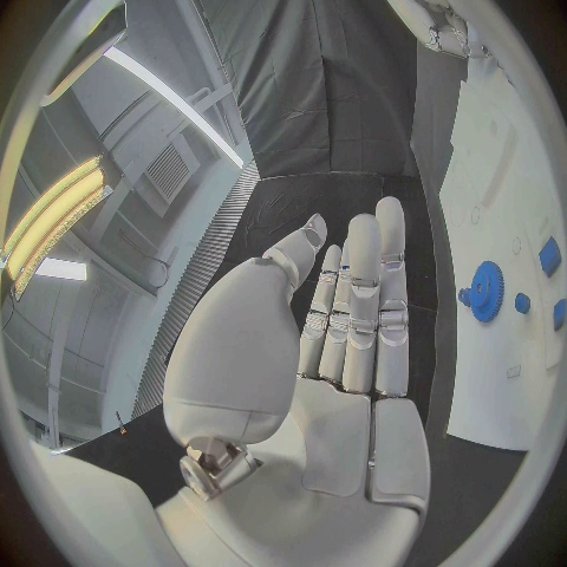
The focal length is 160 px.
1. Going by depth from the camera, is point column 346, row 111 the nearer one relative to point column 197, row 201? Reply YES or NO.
YES
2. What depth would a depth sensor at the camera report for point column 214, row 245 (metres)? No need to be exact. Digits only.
1.3
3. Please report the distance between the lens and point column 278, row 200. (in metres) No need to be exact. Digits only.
1.2
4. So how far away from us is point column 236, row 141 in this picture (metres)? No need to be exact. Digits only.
2.1
